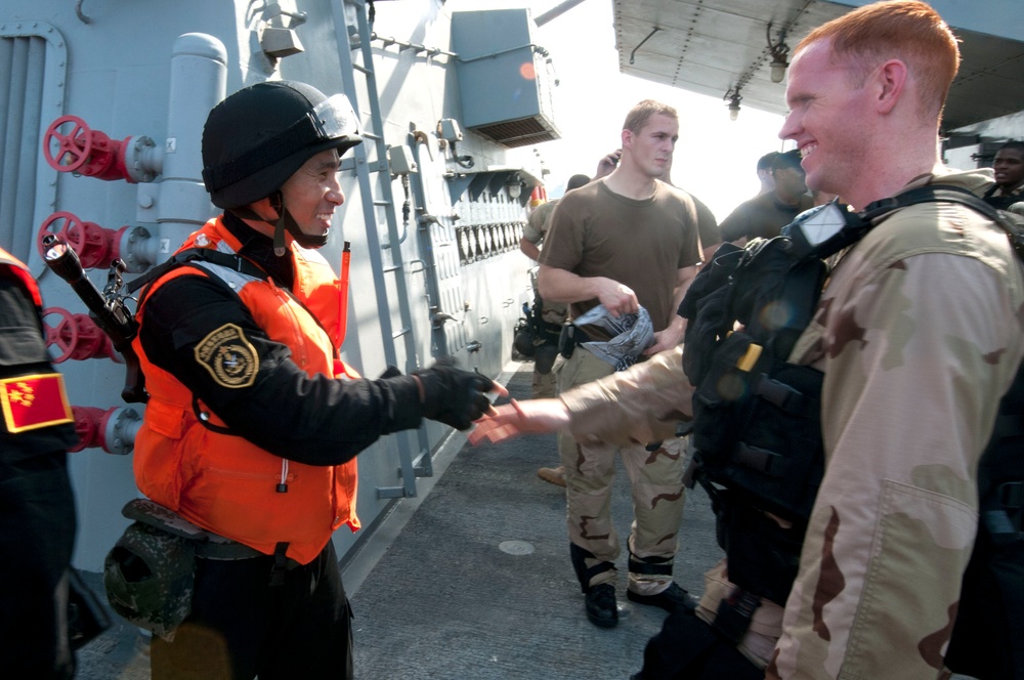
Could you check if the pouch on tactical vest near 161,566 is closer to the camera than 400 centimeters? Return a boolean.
True

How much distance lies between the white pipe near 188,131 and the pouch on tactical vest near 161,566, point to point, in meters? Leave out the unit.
1.188

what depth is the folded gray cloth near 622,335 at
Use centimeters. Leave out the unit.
296.8

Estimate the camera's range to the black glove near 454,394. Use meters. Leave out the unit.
1.877

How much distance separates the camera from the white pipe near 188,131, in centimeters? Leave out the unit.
242.4

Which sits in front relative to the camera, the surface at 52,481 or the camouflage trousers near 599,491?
surface at 52,481

